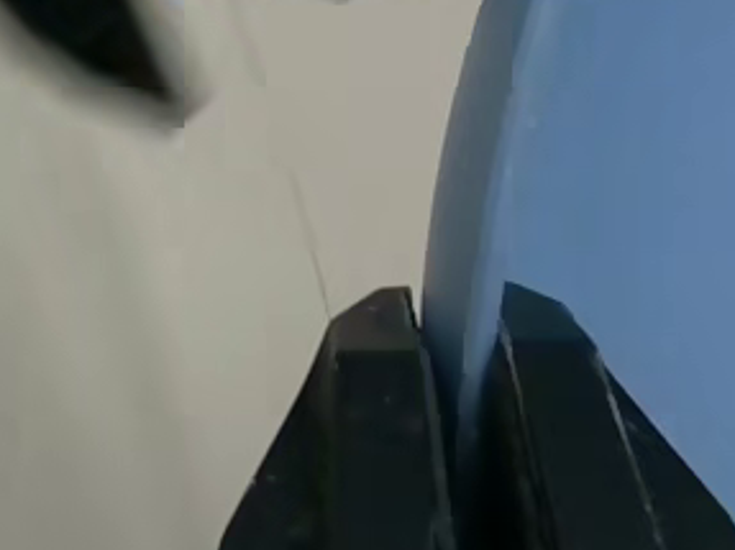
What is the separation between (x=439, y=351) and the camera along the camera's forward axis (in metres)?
0.080

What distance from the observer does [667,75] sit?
0.411ft

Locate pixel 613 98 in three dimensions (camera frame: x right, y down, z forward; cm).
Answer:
(2.9, -2.1, 11.9)

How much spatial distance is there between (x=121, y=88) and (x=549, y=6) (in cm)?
8.9

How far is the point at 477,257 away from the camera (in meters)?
0.076

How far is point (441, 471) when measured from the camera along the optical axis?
67 mm

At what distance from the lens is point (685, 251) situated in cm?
13.1

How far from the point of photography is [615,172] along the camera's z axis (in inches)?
4.73

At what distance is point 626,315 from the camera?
0.124 m

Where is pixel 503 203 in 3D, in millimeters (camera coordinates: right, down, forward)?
(10, -5, 76)

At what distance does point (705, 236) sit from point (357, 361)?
0.246ft

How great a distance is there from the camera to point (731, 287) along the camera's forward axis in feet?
0.453

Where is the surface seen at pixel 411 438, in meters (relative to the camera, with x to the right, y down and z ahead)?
(0.003, 0.011, 0.069)

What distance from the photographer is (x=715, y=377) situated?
13.7cm
